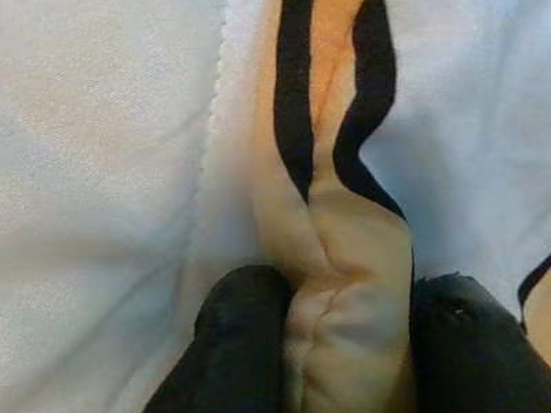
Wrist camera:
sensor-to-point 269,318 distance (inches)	3.1
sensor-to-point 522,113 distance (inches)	4.0
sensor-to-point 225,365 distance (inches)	2.6
